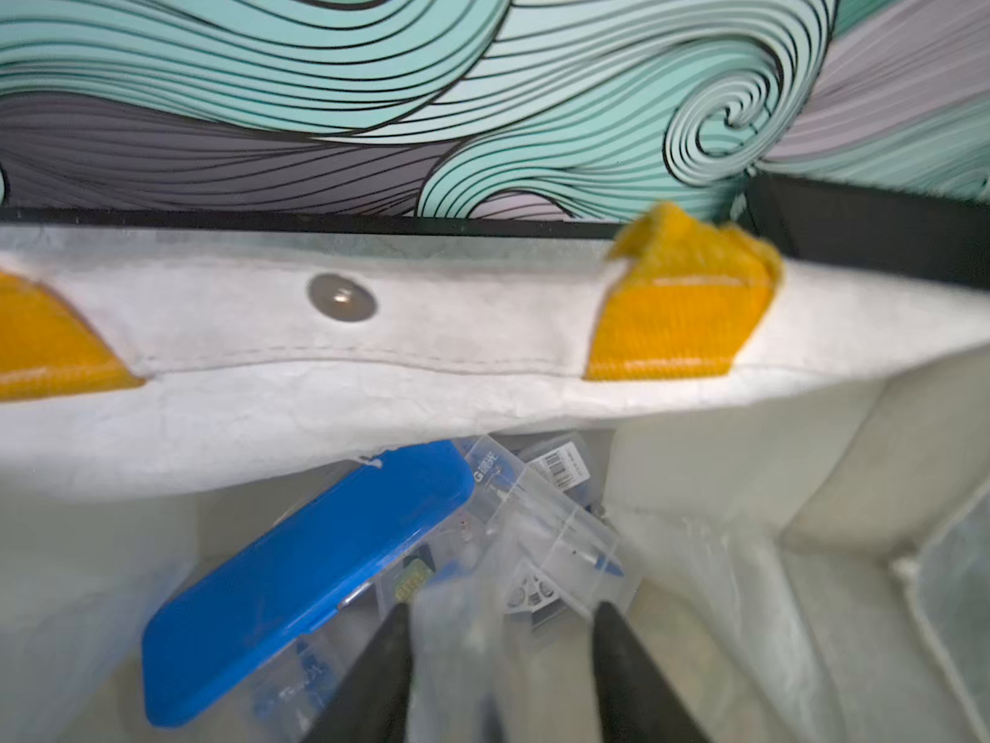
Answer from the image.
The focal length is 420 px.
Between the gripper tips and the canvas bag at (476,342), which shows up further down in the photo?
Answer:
the gripper tips
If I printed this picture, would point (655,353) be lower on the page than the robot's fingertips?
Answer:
no
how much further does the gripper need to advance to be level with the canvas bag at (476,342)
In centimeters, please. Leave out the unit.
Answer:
2.4
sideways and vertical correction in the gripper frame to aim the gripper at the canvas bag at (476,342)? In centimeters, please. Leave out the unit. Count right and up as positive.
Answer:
[-0.6, 5.3]
